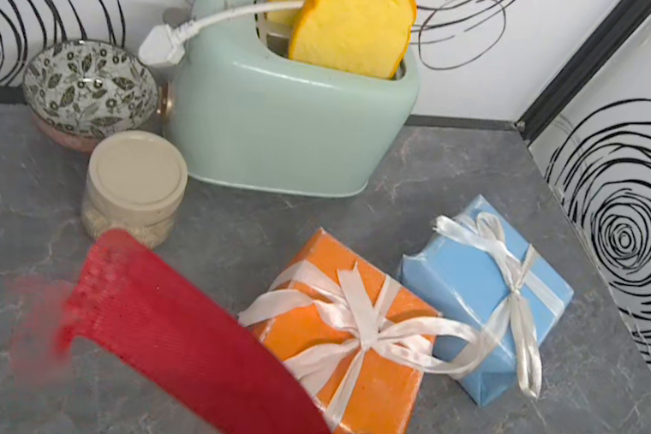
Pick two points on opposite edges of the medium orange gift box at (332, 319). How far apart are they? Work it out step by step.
True span ≈ 13.7 cm
Edges: (281, 273), (415, 395)
Span in pixels = sqrt((415 - 281)^2 + (395 - 273)^2) = 181 px
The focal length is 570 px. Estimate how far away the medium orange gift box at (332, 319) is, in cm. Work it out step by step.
Depth = focal length * true span / span in pixels = 570 * 13.7 / 181 = 43.1 cm
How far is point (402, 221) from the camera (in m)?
0.66
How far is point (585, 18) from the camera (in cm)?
77.4
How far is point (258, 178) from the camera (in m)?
0.58
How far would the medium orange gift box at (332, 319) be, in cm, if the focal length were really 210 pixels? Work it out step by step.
Depth = focal length * true span / span in pixels = 210 * 13.7 / 181 = 15.9 cm
